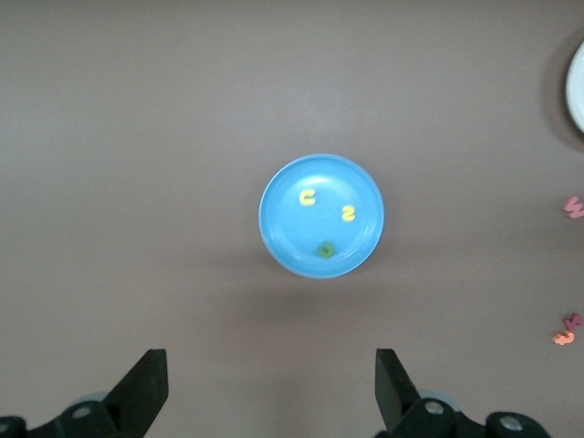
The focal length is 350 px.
Question: will need to grip the blue plate located at [321, 205], how wide is it
Round it. Tell me briefly.
Answer: The width across the blue plate located at [321, 205] works out to 20 centimetres.

Question: The blue plate located at [321, 205] is how far from the camera? Round it. Tell me briefly.
Answer: Along the camera's viewing axis, the blue plate located at [321, 205] is 58 centimetres out.

